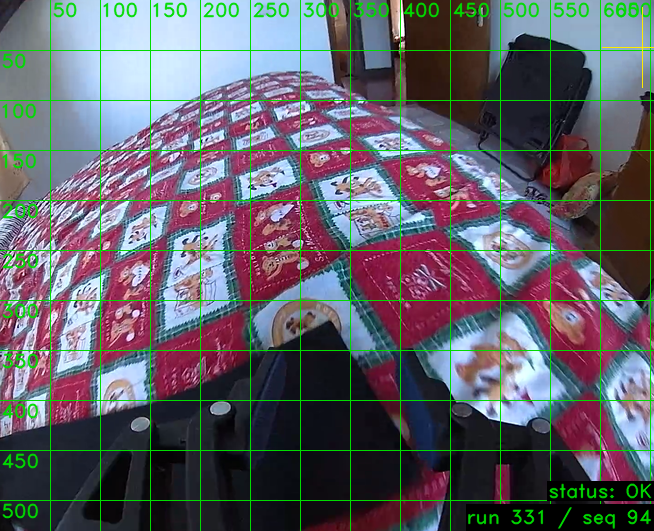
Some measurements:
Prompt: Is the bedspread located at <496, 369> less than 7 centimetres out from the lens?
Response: no

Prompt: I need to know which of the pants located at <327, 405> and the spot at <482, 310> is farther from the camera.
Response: the spot at <482, 310>

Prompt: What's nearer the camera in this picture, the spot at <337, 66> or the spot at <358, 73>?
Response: the spot at <337, 66>

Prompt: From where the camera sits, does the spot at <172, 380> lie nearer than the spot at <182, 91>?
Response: yes

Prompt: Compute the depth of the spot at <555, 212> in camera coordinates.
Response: 107.5 centimetres

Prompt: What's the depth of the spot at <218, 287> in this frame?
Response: 25.6 centimetres

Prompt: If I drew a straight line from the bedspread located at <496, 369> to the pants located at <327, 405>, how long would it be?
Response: 10.6 centimetres

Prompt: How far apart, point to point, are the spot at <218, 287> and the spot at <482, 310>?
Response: 22.8 centimetres

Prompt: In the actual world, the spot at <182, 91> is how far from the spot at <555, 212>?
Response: 248.4 centimetres

